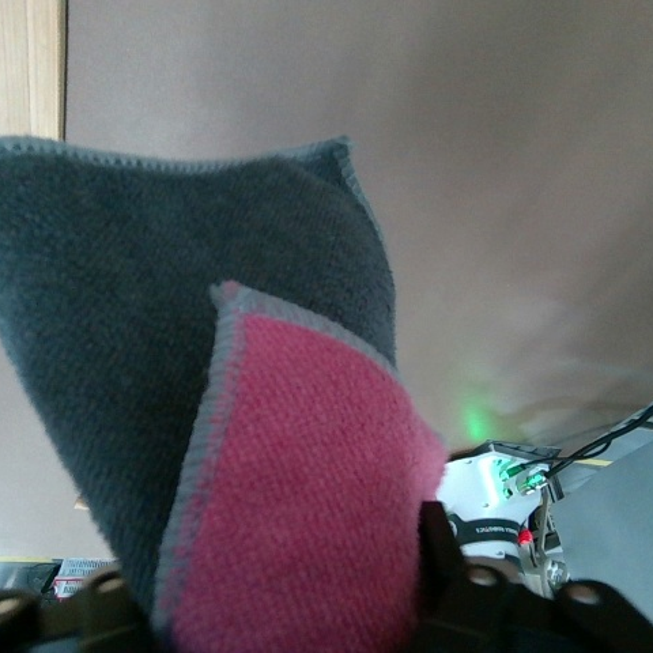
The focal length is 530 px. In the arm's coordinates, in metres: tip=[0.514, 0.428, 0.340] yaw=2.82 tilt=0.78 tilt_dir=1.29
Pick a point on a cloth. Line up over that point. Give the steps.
Cloth: at (94, 252)
Spot straight below the gripper: (309, 46)
Error right in the picture ≈ -0.046 m
Error up in the picture ≈ 0.083 m, ignoring height (the point only appears below the landing spot because of the viewpoint)
Picture right, in the arm's axes = (cos(yaw), sin(yaw)) = (cos(2.82), sin(2.82)) = (-0.949, 0.316)
Picture up, in the arm's axes = (-sin(yaw), cos(yaw)) = (-0.316, -0.949)
Move = error right × picture right + error up × picture up = -0.046 × (-0.949, 0.316) + 0.083 × (-0.316, -0.949) = (0.017, -0.093) m
Target = tip + move = (0.514, 0.428) + (0.017, -0.093) = (0.531, 0.335) m
Length of the move = √(0.017² + (-0.093)²) = 0.095 m
Lined up before the move (within 0.02 m)? 0.095 ≥ 0.02, so no
